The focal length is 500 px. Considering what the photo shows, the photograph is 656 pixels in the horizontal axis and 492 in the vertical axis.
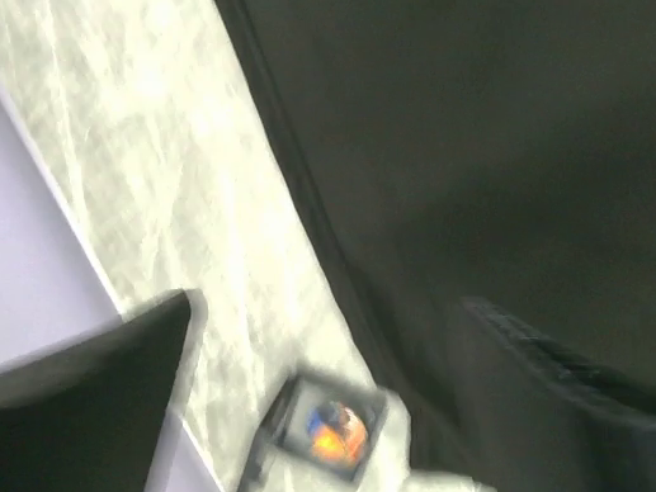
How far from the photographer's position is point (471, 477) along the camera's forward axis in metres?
0.332

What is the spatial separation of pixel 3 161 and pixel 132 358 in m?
0.376

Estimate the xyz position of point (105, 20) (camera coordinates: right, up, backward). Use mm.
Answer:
(-155, 157, -349)

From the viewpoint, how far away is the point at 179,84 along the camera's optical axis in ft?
1.122

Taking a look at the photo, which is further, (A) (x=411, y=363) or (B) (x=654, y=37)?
(A) (x=411, y=363)

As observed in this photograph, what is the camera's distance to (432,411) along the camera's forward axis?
33.4 centimetres

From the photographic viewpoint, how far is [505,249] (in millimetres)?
301

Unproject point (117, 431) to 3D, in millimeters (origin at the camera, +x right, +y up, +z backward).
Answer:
(-40, -35, -95)

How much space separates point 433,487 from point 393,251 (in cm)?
17.2

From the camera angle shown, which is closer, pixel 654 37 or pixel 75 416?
pixel 75 416

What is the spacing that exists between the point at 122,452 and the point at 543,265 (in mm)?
264

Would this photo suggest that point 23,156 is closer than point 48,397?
No

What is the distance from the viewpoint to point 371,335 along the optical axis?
1.095ft

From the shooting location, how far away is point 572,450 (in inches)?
2.59

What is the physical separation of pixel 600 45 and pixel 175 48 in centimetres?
26.4

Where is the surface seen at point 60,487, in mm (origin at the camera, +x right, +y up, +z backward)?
(-41, -37, -77)

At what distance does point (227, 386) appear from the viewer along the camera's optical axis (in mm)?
378

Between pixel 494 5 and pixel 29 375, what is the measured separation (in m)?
0.288

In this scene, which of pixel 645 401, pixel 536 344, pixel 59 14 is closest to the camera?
pixel 645 401

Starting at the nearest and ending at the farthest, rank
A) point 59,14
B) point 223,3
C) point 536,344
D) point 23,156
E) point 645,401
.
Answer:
point 645,401 → point 536,344 → point 223,3 → point 59,14 → point 23,156

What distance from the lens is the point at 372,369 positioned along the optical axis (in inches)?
13.38

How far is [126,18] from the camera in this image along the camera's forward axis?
34.4 centimetres

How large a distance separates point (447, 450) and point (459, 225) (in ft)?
0.499
